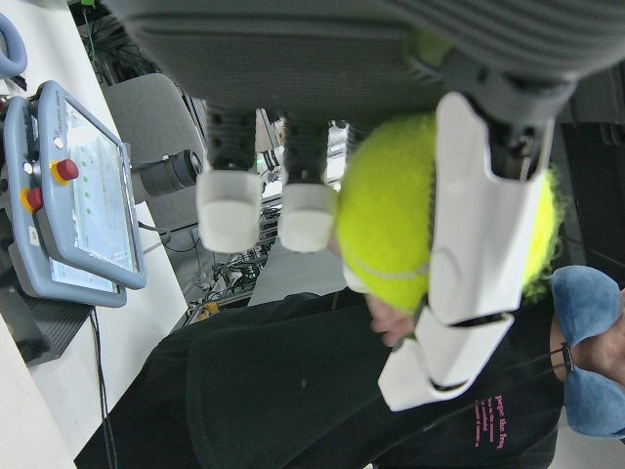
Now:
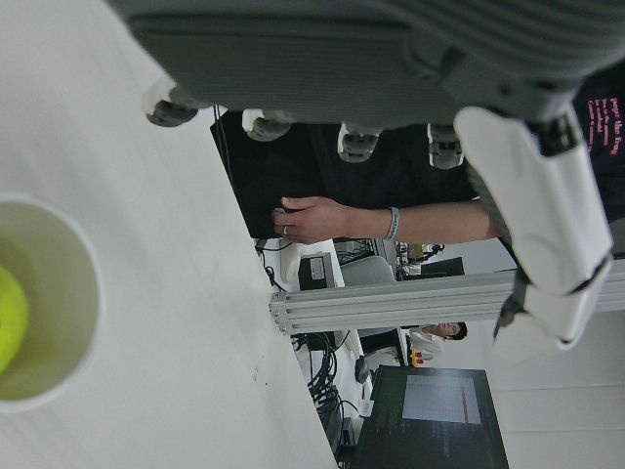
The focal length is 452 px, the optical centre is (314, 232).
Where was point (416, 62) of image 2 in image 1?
on the gripper
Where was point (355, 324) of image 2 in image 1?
out of view
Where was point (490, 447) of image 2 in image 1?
out of view
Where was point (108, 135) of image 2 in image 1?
out of view
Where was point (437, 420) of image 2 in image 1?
out of view
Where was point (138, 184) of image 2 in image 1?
out of view
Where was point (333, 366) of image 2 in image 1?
out of view
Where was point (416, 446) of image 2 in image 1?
out of view
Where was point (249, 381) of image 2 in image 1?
out of view
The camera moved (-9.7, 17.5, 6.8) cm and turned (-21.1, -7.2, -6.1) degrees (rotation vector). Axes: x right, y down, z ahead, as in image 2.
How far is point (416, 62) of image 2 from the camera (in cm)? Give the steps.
Same point in image 1: it moves with the camera, so can't triangulate
Depth by eye ≈ 7.8 cm
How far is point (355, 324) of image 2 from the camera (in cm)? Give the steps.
Same point in image 1: out of view, so can't triangulate
Depth by eye ≈ 67.4 cm
